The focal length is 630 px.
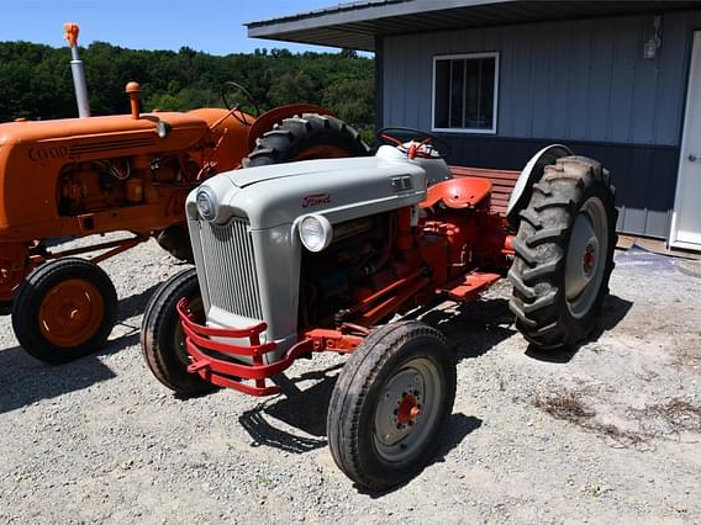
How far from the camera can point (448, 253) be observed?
4.32 meters

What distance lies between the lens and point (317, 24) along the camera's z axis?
8576mm

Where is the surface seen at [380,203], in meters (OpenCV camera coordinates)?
(0.17, -0.33, 3.52)

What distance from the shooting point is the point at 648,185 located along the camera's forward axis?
23.5ft

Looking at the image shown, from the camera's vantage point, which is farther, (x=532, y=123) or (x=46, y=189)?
(x=532, y=123)

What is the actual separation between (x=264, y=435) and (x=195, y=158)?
11.0 ft

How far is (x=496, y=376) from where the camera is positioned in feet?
12.8

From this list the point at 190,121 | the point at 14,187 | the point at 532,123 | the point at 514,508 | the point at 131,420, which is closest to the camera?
the point at 514,508

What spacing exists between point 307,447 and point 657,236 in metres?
5.62

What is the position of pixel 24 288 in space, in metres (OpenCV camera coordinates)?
(-2.24, 0.18, 4.35)

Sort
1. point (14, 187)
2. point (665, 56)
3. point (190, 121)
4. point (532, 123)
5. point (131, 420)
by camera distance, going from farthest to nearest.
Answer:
point (532, 123) → point (665, 56) → point (190, 121) → point (14, 187) → point (131, 420)

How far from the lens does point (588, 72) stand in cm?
744

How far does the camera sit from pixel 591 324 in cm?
442

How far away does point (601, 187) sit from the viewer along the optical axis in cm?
432

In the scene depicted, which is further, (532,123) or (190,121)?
(532,123)

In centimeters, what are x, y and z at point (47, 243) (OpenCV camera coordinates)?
(-395, -25, 824)

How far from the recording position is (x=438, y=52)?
8.74 m

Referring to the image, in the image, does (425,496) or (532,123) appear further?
(532,123)

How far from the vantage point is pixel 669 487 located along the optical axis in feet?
9.11

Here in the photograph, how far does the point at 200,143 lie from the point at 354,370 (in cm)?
385

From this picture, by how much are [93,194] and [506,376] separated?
357cm

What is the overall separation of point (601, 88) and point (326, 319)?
548cm

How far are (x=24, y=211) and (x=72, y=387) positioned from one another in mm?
1452
